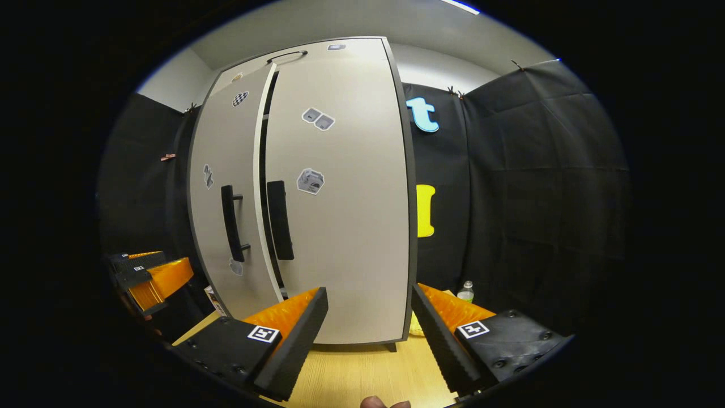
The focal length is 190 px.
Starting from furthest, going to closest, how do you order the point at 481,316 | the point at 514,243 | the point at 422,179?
the point at 422,179, the point at 514,243, the point at 481,316

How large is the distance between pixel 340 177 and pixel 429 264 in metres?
0.942

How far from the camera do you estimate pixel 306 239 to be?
0.307 metres

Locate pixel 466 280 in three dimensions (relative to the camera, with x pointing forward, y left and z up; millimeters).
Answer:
(971, -679, -542)

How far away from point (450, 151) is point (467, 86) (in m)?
0.803

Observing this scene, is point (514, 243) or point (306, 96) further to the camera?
point (514, 243)

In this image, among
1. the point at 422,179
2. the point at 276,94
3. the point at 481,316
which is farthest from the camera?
the point at 422,179

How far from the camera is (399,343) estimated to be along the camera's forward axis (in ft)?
1.569

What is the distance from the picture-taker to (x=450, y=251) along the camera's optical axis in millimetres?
1005

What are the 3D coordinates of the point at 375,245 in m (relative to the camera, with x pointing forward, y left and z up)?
(0.318, -0.022, -0.075)

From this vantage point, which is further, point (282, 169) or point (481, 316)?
point (282, 169)

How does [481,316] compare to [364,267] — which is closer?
[481,316]

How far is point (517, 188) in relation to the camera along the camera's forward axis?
644 millimetres

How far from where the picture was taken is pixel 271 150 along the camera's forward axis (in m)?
0.287

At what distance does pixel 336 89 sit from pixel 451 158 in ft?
2.952

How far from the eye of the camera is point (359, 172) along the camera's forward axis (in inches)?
11.95

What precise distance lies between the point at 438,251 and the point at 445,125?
2.945 ft

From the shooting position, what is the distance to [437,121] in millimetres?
947

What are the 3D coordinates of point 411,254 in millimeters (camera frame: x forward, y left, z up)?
(328, -91, -100)

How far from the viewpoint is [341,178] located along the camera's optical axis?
0.991 ft

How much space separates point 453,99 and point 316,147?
1247mm

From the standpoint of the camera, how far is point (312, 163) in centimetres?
29.6

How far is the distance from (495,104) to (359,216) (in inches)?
42.79
